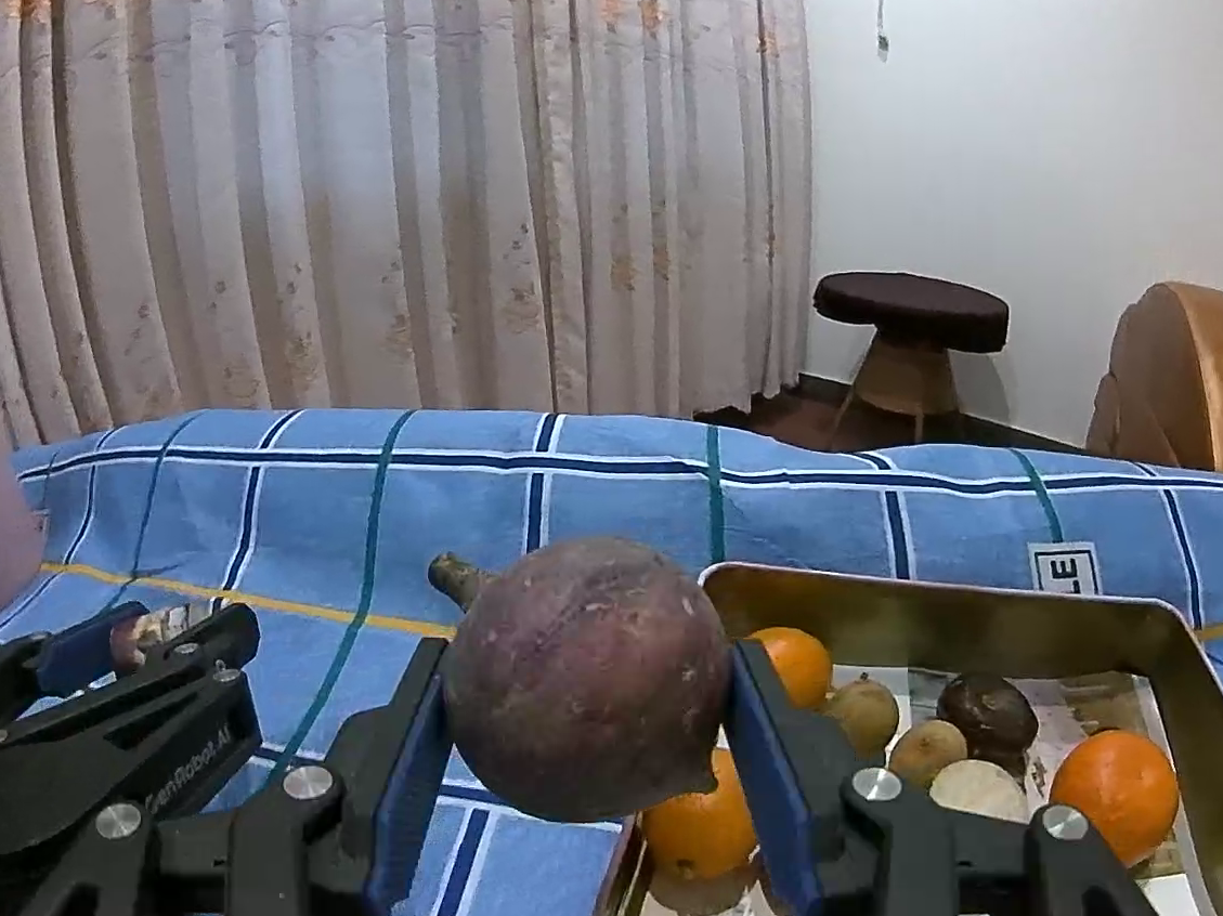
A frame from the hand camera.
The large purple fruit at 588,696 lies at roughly 9 cm from the camera.
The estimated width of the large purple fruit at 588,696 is 5 cm.
